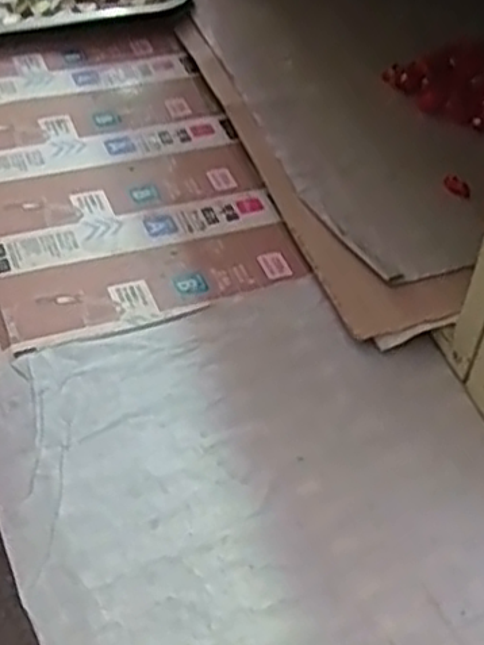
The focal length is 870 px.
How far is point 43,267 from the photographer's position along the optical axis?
21.02 inches

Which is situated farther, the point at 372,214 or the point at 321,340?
the point at 372,214

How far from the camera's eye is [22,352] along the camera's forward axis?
481 mm

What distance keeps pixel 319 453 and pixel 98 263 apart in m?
0.189

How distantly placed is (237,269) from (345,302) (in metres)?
0.072

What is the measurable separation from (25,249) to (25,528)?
0.669ft

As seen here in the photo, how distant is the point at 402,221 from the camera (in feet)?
1.791

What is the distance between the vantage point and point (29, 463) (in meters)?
0.426

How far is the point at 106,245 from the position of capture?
0.551 m

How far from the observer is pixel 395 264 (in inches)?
20.36

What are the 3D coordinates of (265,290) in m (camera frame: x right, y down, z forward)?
(0.014, -0.018, 0.526)

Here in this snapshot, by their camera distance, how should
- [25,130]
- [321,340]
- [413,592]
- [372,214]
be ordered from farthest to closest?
[25,130] → [372,214] → [321,340] → [413,592]

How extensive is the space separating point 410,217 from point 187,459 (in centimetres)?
22.0

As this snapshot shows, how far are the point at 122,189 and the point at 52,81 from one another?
0.143 metres

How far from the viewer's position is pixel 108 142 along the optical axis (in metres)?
0.628

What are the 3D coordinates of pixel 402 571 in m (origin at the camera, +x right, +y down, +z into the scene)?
(0.074, 0.115, 0.395)

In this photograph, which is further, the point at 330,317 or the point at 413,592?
the point at 330,317

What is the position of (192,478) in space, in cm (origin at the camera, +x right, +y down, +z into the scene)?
(-2.4, 7.7, 42.2)

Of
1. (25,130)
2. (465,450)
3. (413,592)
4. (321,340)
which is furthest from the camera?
(25,130)

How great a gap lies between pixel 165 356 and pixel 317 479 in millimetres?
112

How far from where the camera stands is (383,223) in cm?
54.2

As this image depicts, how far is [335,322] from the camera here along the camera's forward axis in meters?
0.502

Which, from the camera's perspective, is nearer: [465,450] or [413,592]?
[413,592]
